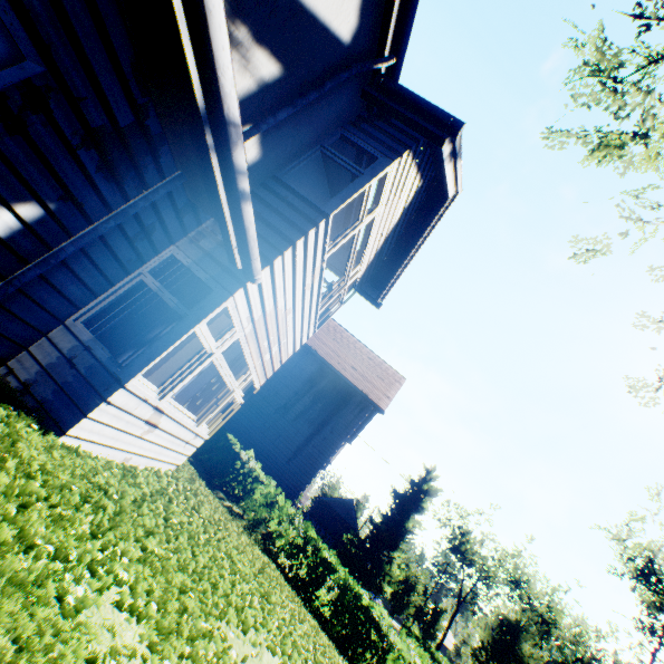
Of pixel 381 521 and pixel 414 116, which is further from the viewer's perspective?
pixel 381 521

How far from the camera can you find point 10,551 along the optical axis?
7.21 ft

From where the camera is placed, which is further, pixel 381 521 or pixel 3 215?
pixel 381 521

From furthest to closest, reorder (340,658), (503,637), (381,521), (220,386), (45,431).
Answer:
1. (381,521)
2. (503,637)
3. (340,658)
4. (220,386)
5. (45,431)

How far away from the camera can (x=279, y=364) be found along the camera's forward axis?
835cm

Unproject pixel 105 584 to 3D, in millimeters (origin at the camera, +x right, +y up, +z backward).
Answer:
(-1828, -2031, -2802)

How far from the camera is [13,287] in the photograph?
3313 millimetres

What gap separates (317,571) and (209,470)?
15.4 feet

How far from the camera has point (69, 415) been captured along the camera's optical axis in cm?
377

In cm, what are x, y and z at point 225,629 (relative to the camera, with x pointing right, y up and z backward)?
(-135, -378, -444)

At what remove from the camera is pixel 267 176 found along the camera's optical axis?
17.8ft

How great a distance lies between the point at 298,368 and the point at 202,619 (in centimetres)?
1387

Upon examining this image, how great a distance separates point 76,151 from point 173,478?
5945 millimetres

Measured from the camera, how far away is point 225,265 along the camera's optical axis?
4.76 metres

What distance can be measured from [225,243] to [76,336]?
83.9 inches

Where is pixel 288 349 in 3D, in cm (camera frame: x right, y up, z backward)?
(-101, -41, -815)

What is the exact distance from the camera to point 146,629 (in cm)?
298

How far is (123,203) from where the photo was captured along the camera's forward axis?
381 cm

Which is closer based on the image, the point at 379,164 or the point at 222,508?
the point at 379,164

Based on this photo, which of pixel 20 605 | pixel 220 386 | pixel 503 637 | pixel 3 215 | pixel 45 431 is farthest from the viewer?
pixel 503 637

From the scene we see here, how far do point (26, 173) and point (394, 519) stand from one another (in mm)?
39278

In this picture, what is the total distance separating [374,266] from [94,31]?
725cm

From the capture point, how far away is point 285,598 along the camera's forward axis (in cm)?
858
